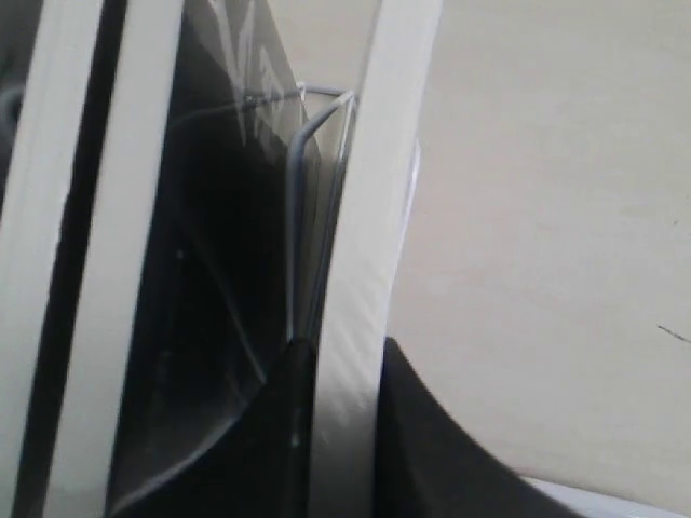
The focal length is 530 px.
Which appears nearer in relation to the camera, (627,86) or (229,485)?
(229,485)

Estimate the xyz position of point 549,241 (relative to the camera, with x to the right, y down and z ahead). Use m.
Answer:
(0.117, 0.003, 0.304)

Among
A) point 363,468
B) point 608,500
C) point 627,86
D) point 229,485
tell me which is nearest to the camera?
point 229,485

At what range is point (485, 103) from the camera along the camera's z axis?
31.9cm

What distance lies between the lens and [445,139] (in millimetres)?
317

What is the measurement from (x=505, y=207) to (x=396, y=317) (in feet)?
0.294

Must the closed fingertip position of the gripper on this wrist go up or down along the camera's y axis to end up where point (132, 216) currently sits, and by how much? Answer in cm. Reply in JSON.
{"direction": "up", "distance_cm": 3.6}

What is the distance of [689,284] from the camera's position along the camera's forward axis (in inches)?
11.69

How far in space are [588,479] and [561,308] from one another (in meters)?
0.089

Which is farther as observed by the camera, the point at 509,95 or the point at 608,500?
the point at 509,95

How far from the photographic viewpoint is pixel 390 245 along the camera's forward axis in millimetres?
95

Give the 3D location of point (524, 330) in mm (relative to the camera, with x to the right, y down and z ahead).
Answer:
(100, 52, 296)

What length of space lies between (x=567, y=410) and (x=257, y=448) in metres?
0.260

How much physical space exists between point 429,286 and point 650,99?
0.171m

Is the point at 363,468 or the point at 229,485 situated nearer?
the point at 229,485

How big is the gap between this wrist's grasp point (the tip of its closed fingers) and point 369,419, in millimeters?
31

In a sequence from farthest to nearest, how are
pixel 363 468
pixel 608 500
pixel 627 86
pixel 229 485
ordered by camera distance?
pixel 627 86, pixel 608 500, pixel 363 468, pixel 229 485

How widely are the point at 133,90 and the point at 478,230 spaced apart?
0.239 meters

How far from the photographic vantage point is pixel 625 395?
28.9 centimetres

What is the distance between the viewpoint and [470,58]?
325 millimetres

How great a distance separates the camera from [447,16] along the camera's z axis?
330 millimetres

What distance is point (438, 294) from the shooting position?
0.990 ft

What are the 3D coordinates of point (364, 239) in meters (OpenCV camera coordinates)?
(0.004, 0.000, 0.095)

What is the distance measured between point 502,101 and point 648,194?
9.8 centimetres

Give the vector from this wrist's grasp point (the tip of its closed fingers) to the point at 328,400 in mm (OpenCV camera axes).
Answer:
(-2, -4, -30)

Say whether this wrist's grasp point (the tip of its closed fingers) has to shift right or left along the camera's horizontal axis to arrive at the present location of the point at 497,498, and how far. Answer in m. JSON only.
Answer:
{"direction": "right", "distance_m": 0.019}

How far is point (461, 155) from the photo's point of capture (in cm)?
31.5
